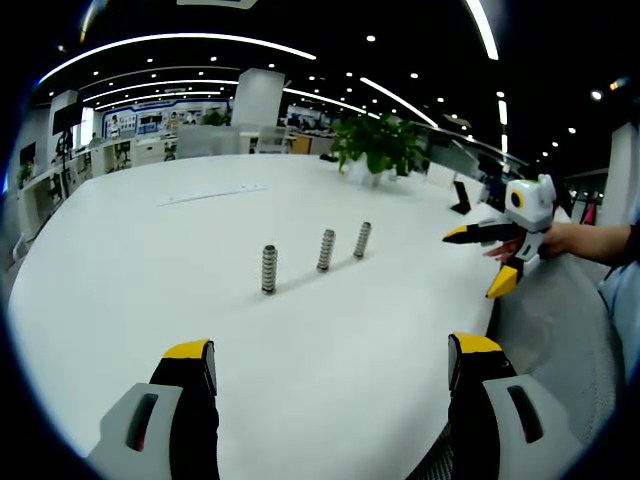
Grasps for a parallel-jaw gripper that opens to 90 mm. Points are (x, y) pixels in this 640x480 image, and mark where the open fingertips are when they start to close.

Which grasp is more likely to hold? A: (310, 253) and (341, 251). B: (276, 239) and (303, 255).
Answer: A

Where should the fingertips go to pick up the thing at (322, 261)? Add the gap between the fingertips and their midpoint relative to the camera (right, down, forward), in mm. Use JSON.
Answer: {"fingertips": [[311, 244], [341, 259]], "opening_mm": 48, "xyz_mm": [-5, 13, 277]}

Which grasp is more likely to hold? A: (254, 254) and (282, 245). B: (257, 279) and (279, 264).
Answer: B

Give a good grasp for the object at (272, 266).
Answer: [[251, 265], [288, 278]]

